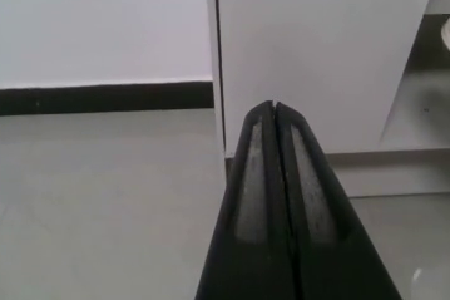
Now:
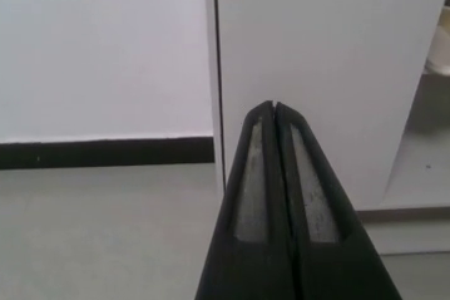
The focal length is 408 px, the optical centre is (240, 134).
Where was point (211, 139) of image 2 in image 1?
[210, 85]
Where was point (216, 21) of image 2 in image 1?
out of view
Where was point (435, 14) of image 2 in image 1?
out of view
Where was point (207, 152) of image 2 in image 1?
[207, 97]
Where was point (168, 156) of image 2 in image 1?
[167, 101]
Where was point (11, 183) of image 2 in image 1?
[12, 129]
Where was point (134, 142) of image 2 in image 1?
[133, 87]
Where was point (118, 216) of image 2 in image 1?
[119, 160]
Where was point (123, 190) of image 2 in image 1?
[123, 135]
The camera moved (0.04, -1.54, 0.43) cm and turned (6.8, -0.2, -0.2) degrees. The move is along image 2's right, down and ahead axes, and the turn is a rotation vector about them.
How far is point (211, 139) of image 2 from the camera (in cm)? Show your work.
Same point in image 1: (210, 85)
Lens distortion: small
With the camera's turn undone = (210, 85) rotated by (-6.8, 0.2, 0.2) degrees = (212, 134)
Shift in y = 134 - 139 = -5 px, too small to triangulate
Depth ~ 90.7 cm
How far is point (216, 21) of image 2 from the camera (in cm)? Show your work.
Same point in image 1: out of view, so can't triangulate
Depth ~ 45.3 cm
